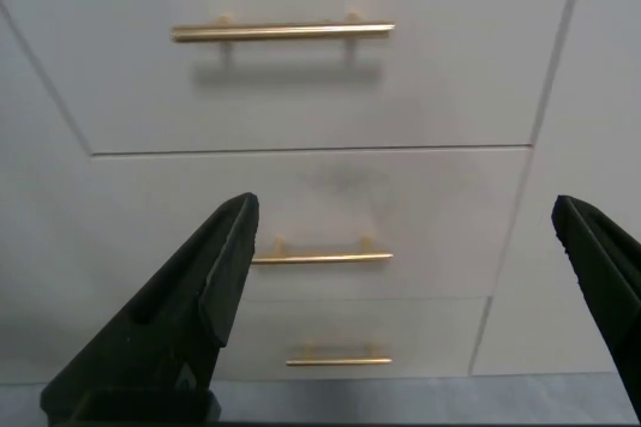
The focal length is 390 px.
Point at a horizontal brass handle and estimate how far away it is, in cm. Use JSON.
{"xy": [311, 30], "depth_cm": 25.2}
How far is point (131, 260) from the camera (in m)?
0.440
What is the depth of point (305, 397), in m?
0.736
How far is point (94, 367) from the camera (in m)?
0.066
